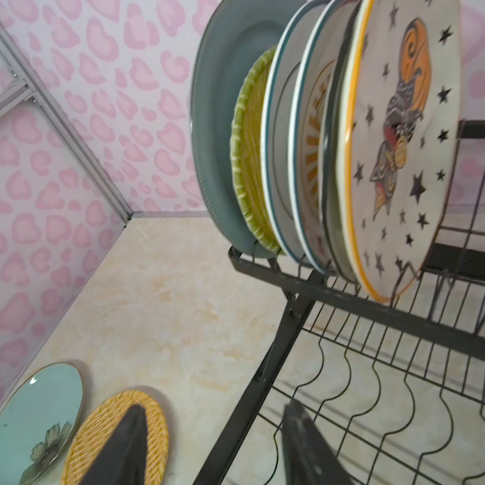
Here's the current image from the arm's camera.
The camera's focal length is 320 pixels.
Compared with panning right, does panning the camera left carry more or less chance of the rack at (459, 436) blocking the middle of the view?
less

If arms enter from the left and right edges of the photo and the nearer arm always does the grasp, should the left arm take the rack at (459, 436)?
no

